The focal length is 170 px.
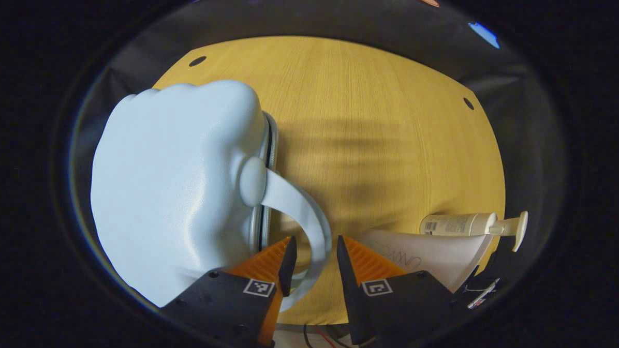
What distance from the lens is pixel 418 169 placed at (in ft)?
0.824

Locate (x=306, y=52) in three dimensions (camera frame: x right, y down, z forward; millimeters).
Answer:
(-11, -326, 291)

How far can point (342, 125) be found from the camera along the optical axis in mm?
256

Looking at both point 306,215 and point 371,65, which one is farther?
point 371,65

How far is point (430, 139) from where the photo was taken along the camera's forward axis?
0.267m

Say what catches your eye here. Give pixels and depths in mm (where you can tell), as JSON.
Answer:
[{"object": "wooden table", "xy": [378, 138], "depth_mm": 257}, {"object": "white pump bottle", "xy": [461, 224]}, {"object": "white tube", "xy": [435, 255]}]

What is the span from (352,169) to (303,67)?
257 mm

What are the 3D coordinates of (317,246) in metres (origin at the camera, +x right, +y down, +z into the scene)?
(0.007, 0.073, 0.134)

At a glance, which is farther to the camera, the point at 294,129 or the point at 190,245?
the point at 294,129

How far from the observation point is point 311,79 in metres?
0.272

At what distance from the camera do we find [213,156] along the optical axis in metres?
0.086

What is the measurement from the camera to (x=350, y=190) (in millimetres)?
235

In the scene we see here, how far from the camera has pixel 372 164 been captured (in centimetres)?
24.6

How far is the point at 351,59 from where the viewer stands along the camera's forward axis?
29.5 centimetres

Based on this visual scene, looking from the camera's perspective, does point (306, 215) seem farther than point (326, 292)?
No

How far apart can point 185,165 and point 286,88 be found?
25.2 cm

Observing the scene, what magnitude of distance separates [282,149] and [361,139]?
0.126 m

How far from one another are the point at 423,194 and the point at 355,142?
0.533ft
